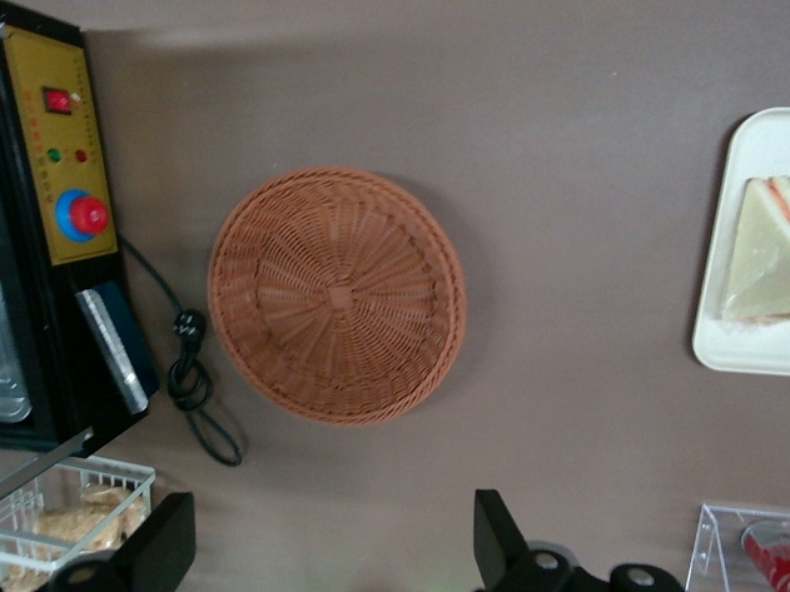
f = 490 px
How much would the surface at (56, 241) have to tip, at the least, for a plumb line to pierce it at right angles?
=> 87 deg
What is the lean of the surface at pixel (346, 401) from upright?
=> 37 deg
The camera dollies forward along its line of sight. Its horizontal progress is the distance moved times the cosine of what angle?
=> 72 deg
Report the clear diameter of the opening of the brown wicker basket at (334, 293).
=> 0.27 m
